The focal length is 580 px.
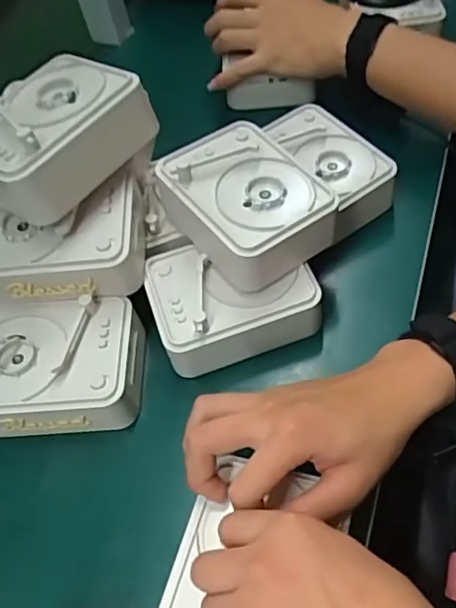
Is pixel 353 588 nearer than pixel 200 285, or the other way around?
pixel 353 588

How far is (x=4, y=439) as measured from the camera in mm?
451

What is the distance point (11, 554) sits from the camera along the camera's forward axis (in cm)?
40.8

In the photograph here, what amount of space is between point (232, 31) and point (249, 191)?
24.3cm

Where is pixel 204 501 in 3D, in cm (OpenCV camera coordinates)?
(-1.4, 12.3, 35.1)

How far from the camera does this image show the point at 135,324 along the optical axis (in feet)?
1.517

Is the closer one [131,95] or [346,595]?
[346,595]

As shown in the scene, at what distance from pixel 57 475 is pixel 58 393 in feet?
0.227

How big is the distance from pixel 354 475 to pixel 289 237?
0.177 meters

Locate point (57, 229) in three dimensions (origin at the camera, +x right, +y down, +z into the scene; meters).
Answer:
(-0.122, -0.053, 0.434)

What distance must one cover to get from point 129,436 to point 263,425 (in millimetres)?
148

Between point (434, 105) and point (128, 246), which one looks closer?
point (128, 246)

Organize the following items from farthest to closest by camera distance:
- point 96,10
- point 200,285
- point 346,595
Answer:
1. point 96,10
2. point 200,285
3. point 346,595

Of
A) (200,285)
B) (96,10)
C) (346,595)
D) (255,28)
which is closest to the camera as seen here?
(346,595)

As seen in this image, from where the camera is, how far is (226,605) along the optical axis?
0.267m

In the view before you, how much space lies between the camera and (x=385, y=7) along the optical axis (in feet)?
2.087

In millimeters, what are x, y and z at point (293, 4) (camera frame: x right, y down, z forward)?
(65, -291, 578)

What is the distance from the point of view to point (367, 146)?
0.512 meters

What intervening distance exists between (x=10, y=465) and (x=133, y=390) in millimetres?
111

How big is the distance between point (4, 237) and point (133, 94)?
0.142 meters

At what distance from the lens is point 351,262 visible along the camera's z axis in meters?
0.512

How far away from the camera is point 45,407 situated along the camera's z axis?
1.358 ft

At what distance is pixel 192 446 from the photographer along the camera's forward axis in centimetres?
33.8
